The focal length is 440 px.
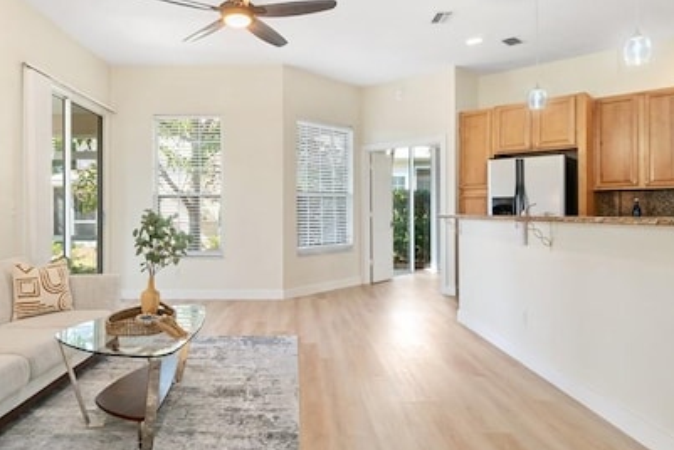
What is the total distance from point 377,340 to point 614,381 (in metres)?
1.90

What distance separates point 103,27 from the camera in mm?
4299

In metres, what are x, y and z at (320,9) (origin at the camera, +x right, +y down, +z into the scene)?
(-0.13, -1.43, 2.91)

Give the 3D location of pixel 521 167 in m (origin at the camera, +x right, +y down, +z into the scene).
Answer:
(2.19, -0.71, 5.61)

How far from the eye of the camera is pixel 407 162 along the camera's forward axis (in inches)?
347

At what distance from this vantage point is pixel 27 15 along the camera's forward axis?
370 centimetres

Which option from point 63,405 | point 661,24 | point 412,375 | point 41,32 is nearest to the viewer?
point 63,405

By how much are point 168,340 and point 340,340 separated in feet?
6.72

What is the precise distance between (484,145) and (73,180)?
5.12 m

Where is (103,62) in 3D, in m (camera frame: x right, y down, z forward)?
(-2.98, -2.06, 5.32)

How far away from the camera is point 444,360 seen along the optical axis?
144 inches

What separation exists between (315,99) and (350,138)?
91 centimetres

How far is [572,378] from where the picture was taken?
3058mm

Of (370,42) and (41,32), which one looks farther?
(370,42)

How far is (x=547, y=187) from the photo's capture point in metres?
5.48

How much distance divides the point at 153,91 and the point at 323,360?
422 centimetres

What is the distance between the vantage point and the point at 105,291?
3.34 meters

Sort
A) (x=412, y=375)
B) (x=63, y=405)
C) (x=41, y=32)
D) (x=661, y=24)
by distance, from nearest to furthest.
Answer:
(x=63, y=405) → (x=412, y=375) → (x=41, y=32) → (x=661, y=24)

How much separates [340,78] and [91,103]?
341cm

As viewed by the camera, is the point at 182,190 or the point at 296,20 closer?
the point at 296,20

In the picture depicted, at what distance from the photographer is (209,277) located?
19.0 ft

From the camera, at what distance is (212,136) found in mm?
5790

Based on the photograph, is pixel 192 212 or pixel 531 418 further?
pixel 192 212
